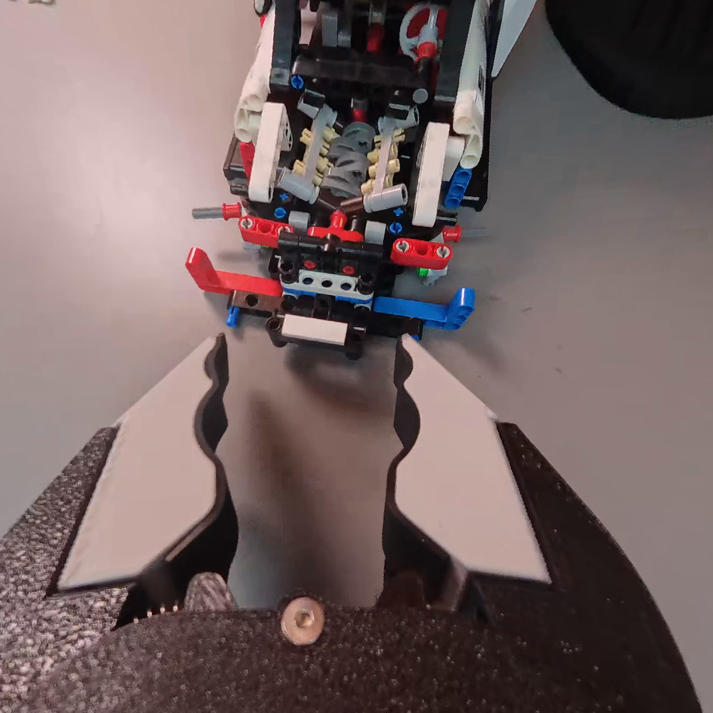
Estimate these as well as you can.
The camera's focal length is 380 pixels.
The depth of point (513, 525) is 2.8 inches.
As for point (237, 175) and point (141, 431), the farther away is point (237, 175).
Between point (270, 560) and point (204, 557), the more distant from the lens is point (270, 560).
